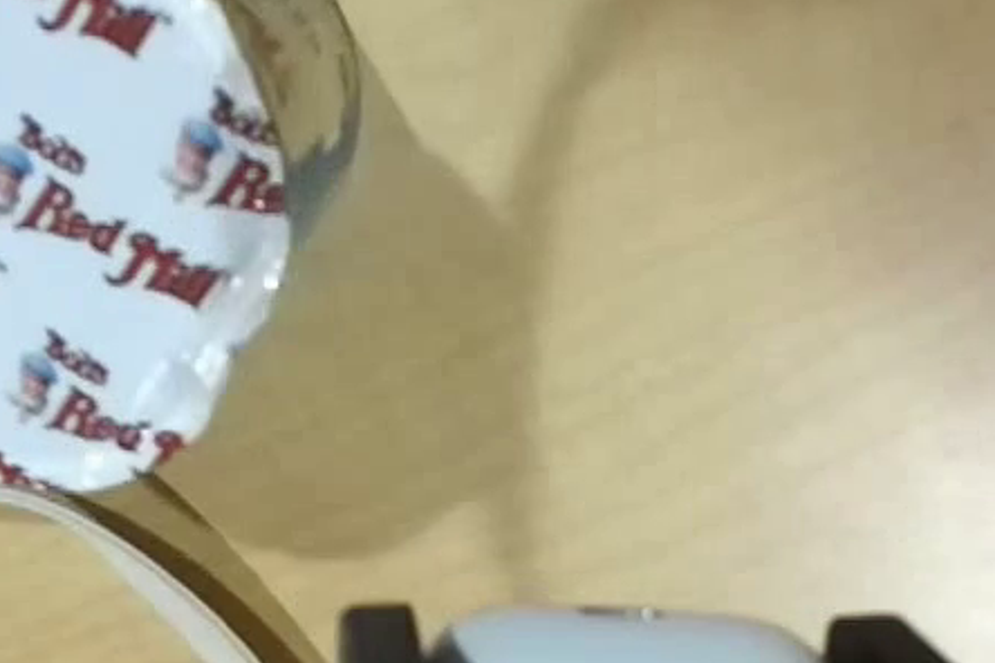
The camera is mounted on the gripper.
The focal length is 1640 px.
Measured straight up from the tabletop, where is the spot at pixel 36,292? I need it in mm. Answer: 84 millimeters
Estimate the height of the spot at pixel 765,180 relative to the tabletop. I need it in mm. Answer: 0 millimeters
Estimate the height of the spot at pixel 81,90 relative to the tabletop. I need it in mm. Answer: 84 millimeters
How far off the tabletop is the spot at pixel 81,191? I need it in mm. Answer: 84 millimeters
